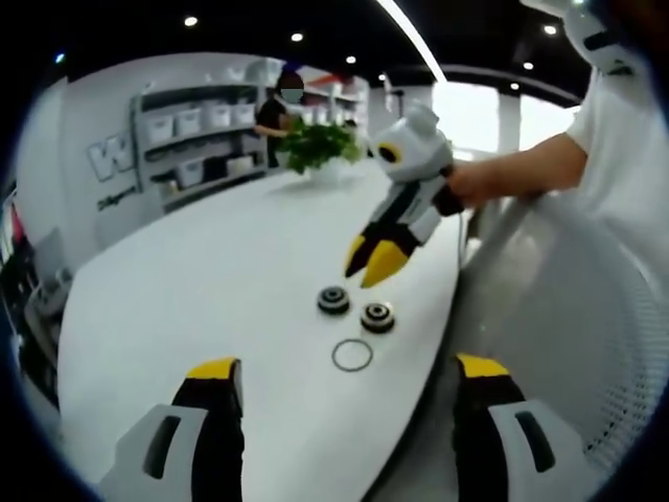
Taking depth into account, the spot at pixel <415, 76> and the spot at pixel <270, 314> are 5.839 m apart.
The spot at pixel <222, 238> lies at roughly 0.519 m from the camera.
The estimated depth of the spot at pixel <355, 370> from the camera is 0.213 m.
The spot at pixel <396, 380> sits 0.199 m from the camera.
